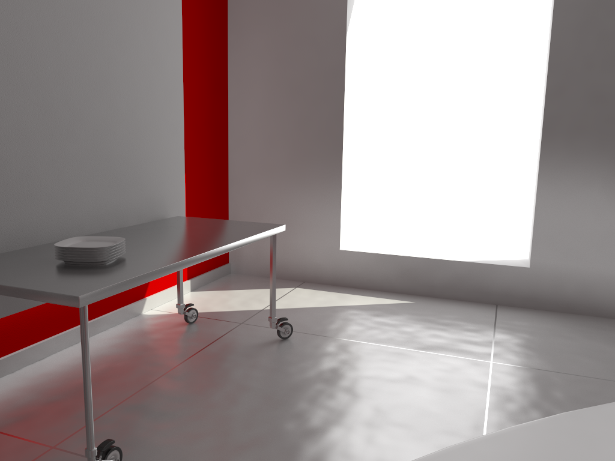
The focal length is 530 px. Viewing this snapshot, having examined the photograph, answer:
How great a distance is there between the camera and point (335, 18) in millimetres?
3979

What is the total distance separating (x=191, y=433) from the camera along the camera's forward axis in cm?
210

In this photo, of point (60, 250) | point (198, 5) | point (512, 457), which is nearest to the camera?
point (512, 457)

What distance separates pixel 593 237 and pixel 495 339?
3.54 ft

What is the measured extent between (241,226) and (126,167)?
27.2 inches

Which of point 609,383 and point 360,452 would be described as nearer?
point 360,452

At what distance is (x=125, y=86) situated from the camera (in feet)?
9.16

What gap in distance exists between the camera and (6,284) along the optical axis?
5.50 ft

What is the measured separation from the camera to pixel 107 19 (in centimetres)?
263

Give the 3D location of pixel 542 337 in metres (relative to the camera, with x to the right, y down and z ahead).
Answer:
(1.43, 0.65, 3.24)

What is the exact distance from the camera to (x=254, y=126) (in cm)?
434

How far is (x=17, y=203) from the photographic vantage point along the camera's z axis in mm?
2230

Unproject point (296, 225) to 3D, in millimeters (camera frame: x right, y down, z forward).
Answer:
(-86, -42, 4343)

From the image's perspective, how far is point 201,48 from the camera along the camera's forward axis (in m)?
3.97

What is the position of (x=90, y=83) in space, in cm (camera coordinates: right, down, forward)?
(-104, -71, 256)

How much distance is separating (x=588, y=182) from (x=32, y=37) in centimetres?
333

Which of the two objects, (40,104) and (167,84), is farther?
(167,84)

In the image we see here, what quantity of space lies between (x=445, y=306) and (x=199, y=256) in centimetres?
222

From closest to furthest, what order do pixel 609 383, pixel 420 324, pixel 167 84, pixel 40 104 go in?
pixel 40 104, pixel 609 383, pixel 167 84, pixel 420 324

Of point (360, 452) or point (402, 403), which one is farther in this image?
point (402, 403)

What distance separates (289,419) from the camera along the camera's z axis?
87.3 inches

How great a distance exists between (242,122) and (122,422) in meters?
2.77

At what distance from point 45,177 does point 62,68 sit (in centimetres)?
50
